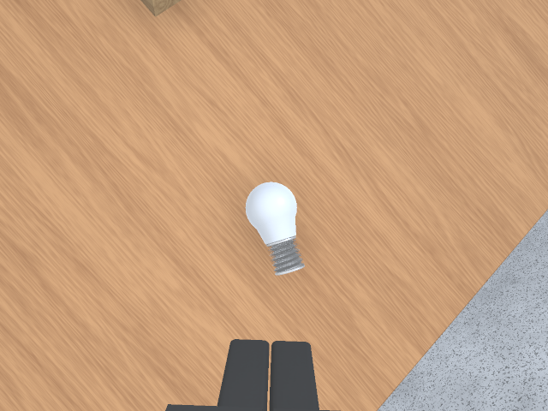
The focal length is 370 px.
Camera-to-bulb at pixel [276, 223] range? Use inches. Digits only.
11.2

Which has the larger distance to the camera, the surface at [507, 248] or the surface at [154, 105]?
surface at [507, 248]

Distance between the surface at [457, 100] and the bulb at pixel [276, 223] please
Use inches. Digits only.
9.6

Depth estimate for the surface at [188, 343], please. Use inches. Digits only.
11.5

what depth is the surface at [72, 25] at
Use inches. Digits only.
12.2

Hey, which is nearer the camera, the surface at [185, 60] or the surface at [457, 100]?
surface at [185, 60]

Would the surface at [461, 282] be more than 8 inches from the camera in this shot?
Yes

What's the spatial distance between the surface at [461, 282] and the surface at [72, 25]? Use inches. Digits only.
16.4

